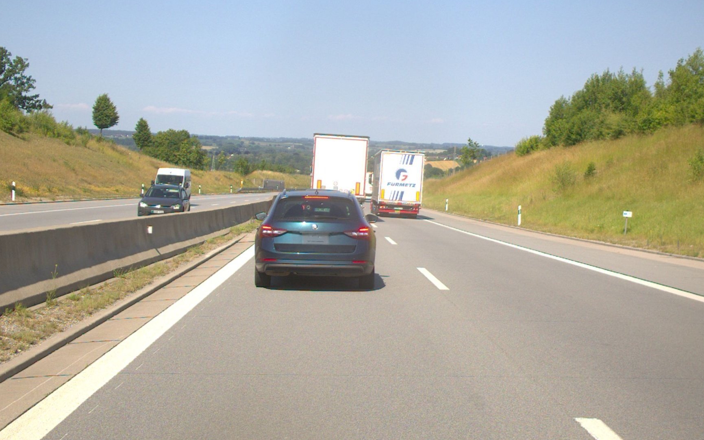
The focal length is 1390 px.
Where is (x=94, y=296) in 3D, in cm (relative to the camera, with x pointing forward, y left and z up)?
(1768, 327, -97)

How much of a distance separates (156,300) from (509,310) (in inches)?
187

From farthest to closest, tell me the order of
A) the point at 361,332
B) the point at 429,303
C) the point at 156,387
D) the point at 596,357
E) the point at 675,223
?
1. the point at 675,223
2. the point at 429,303
3. the point at 361,332
4. the point at 596,357
5. the point at 156,387

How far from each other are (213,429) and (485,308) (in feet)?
31.0

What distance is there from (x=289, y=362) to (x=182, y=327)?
3.21 m

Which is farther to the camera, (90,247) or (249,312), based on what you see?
(90,247)

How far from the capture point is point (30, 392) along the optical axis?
1053cm

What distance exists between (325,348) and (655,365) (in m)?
3.08

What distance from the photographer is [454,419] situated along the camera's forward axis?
30.3 ft

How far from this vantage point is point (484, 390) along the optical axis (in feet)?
35.1

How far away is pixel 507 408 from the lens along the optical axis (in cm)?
982

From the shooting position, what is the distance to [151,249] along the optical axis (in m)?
25.2

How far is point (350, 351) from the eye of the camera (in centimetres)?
1300

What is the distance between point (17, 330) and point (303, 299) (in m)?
5.74

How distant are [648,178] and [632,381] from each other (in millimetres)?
56529

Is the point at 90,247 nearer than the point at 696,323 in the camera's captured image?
No

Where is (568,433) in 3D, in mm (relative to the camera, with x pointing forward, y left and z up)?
(8849, -1372, -1344)

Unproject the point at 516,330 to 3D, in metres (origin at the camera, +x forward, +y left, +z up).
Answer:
(15.35, -1.80, -1.20)

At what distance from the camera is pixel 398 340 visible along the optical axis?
14.1m

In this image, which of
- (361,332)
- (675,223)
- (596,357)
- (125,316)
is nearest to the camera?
(596,357)

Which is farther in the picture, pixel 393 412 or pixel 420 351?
pixel 420 351

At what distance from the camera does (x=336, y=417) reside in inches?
372

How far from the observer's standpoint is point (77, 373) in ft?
37.9
